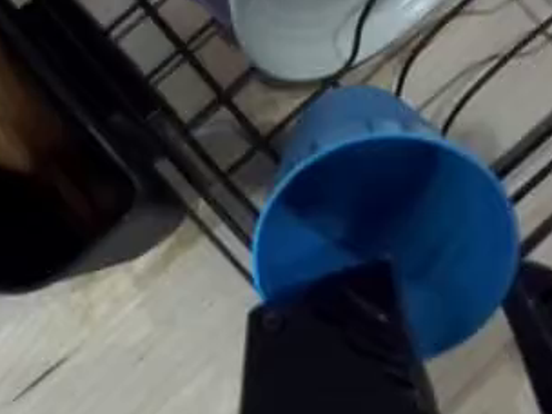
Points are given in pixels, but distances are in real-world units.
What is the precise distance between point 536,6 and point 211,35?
0.155 meters

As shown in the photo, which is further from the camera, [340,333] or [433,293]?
[433,293]

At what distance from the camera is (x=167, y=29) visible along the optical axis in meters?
0.305

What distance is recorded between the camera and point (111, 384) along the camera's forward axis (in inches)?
11.56

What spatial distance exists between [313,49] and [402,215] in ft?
0.284

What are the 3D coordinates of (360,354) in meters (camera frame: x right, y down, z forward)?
(0.019, 0.033, 0.147)

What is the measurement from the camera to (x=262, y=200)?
0.994ft

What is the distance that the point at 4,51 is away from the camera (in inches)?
7.59

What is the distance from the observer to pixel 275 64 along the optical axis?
254 mm

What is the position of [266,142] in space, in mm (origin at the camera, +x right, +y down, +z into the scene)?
(-4, -29, 300)

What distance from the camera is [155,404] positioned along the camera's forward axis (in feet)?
0.962

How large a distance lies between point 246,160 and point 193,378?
3.98 inches

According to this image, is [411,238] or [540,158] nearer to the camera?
[411,238]

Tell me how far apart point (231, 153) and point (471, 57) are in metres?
0.122

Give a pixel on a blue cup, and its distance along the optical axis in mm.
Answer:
(385, 235), 231 mm

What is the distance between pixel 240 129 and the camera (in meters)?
0.305

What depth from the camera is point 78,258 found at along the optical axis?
17.0cm

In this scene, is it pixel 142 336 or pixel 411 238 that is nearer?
pixel 411 238
